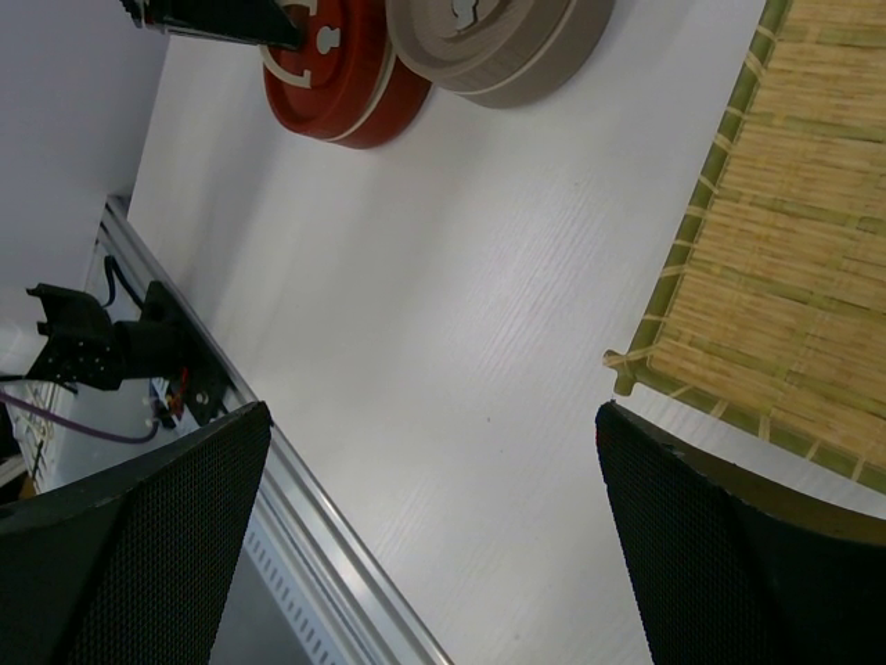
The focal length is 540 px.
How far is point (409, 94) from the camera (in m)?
0.365
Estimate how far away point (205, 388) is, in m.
0.558
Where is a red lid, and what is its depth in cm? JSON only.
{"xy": [342, 51], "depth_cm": 33.6}
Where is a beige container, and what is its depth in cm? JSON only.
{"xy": [503, 54], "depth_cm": 26.7}
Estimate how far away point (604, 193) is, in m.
0.294
